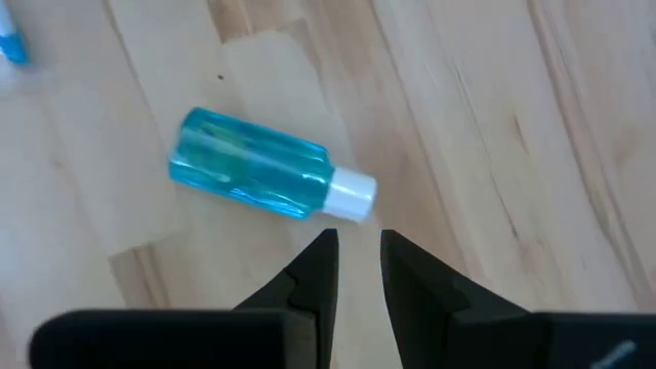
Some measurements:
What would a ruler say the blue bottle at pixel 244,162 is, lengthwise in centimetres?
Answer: 8.7
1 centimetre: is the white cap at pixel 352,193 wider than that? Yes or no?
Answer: Yes
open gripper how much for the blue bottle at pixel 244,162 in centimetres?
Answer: 3.4
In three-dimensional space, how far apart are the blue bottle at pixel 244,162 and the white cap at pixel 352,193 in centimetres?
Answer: 4.8
